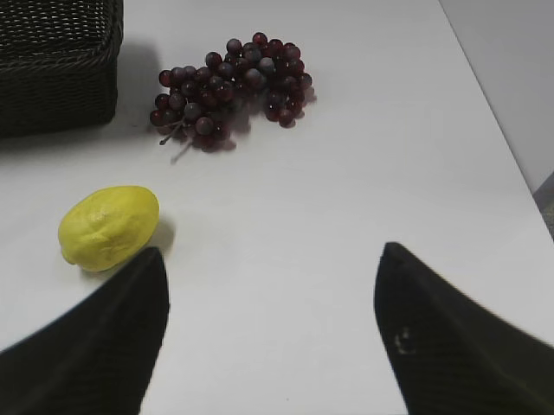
(1) What's the range from the camera to the lemon at <107, 227>, in millimetres? A rough figure will do. Digits only.
Solution: 342
(2) Tell me which of the spot at pixel <542, 213> and the spot at pixel <489, 290> is more distant from the lens.
Solution: spot at pixel <542, 213>
(3) Camera-to-spot at pixel <102, 180> range, in millimetres? A rough figure will do. Digits only.
Solution: 445
(4) Depth comparison between the spot at pixel <21, 17> and the spot at pixel <461, 163>: which is farther?
Solution: spot at pixel <21, 17>
(5) How far back from the lens is the spot at pixel <230, 41>, in millimetres? A rough figure will do. Digits only.
Solution: 501
